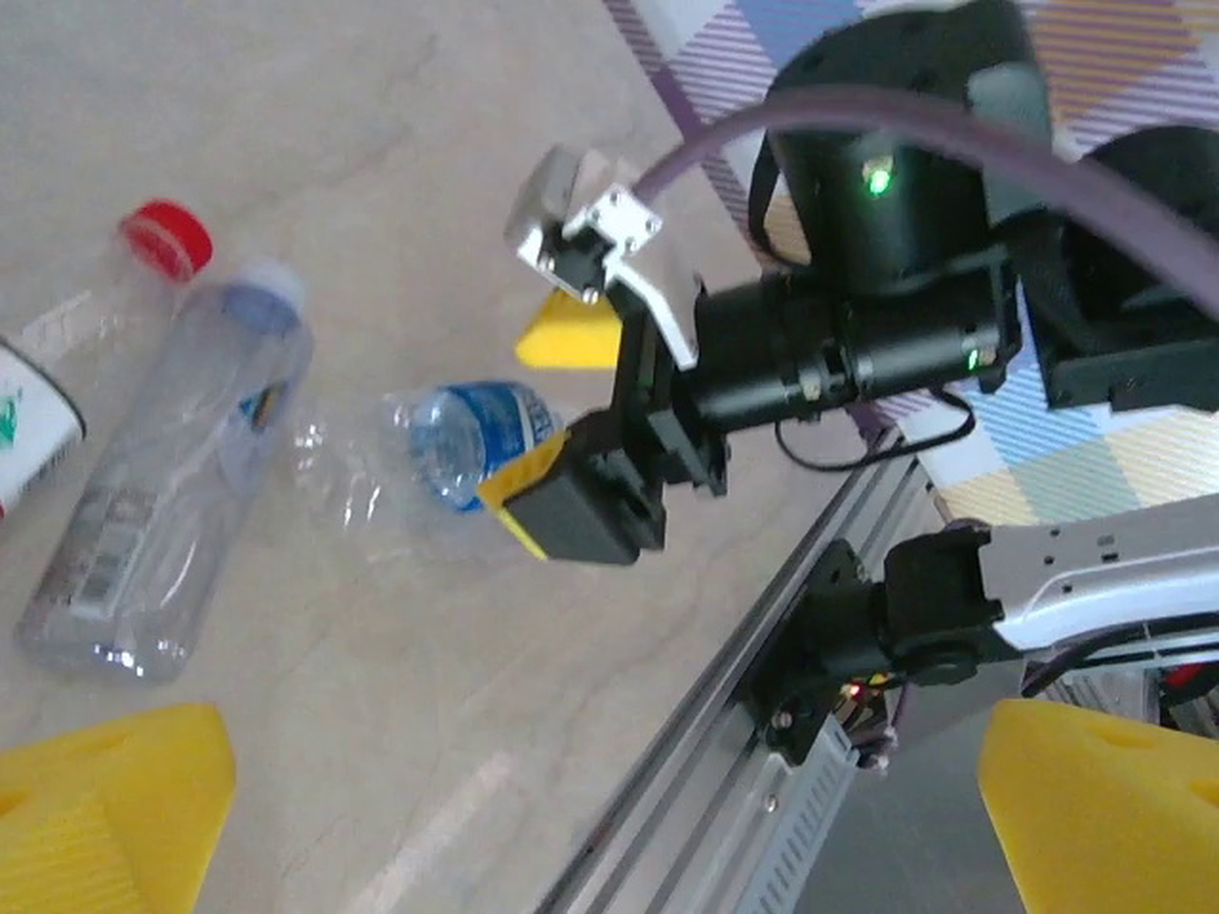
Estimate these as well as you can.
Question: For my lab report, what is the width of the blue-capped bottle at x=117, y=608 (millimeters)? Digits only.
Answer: 59

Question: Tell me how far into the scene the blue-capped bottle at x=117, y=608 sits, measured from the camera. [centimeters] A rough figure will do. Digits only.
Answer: 24

